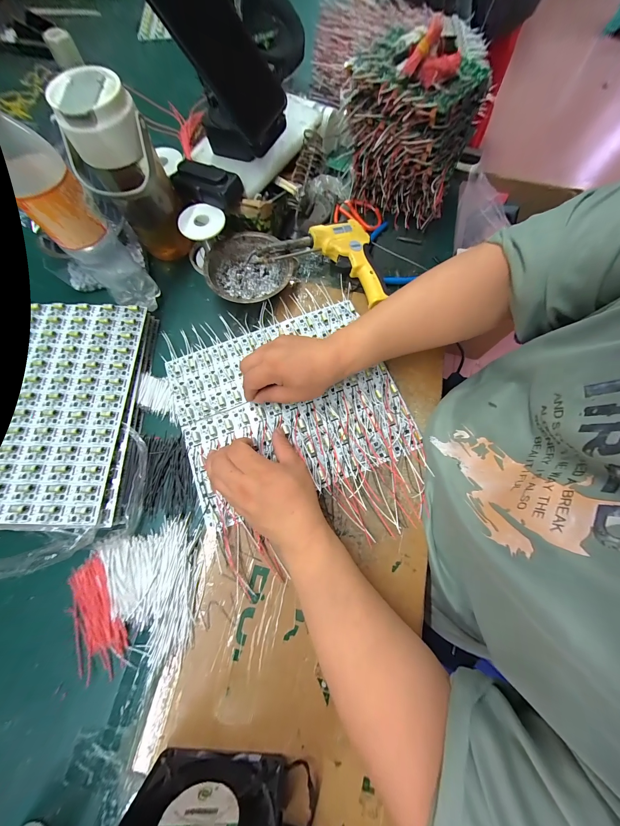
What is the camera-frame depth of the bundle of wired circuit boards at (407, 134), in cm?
38.6
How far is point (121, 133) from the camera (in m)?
0.308
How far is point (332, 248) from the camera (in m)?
0.382
